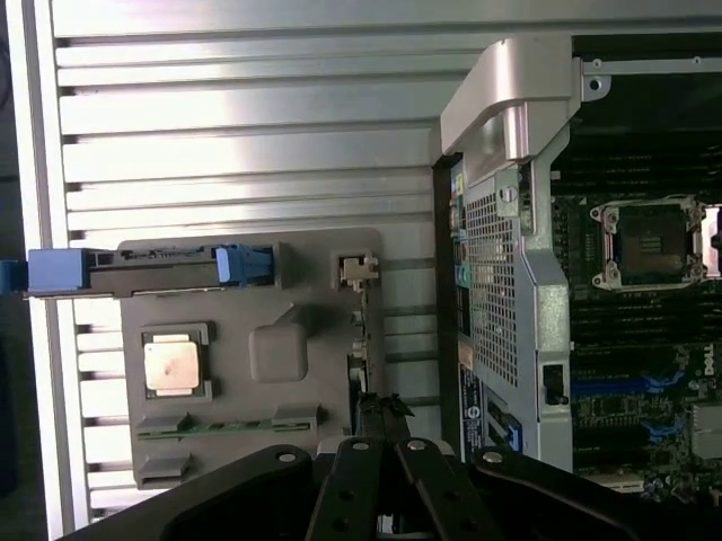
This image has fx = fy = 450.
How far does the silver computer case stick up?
16.9 centimetres
